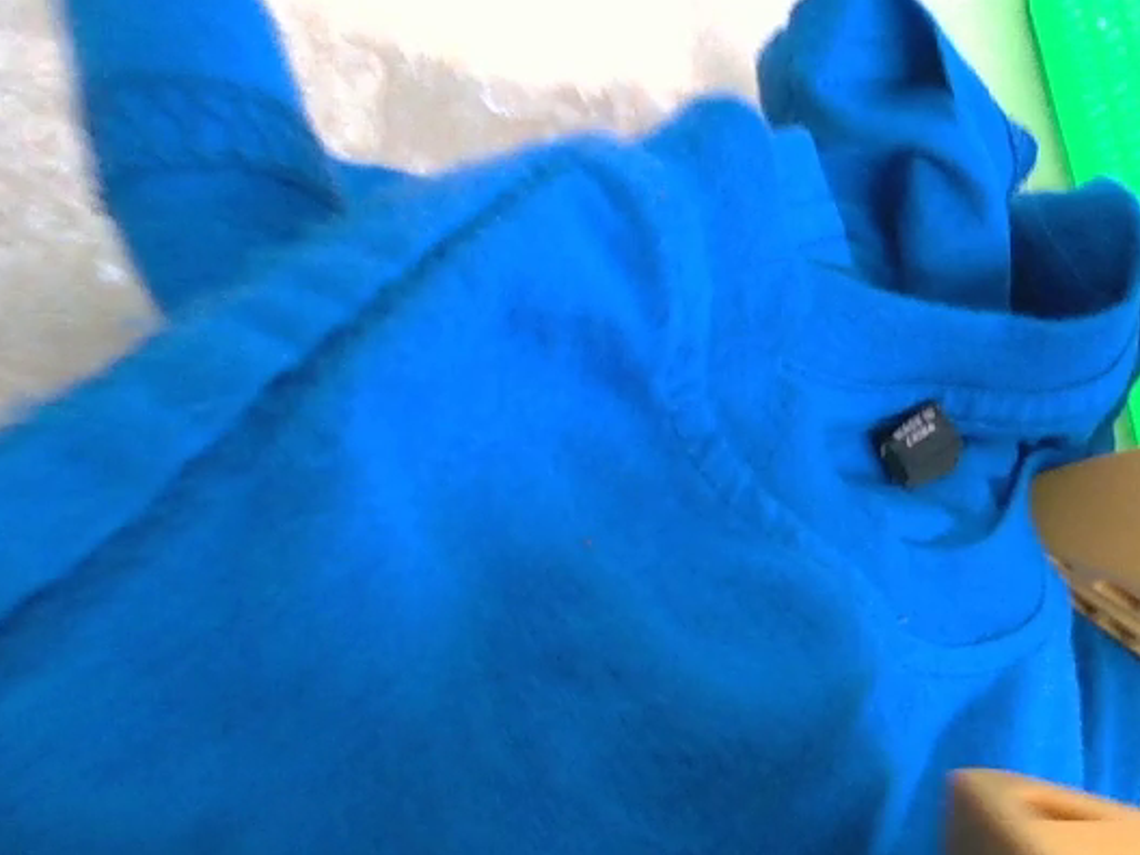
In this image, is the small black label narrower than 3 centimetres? Yep.
